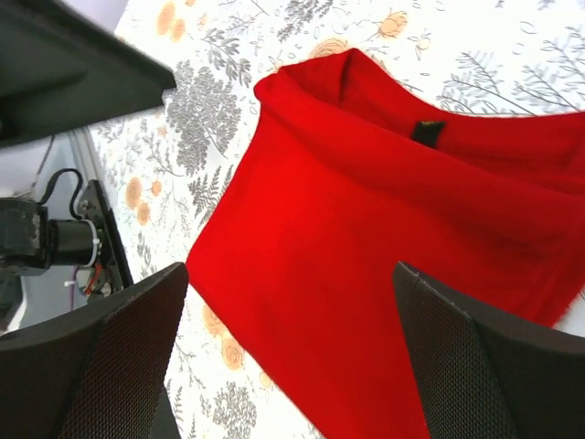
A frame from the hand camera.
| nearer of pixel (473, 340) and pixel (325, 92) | Pixel (473, 340) |
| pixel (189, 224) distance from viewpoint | 372 mm |
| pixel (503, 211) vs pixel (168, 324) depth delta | 55 mm |
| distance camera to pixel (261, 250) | 296 mm |
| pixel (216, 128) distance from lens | 356 mm |
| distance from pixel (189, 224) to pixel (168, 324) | 256 mm |
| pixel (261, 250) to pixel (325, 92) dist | 132 mm |
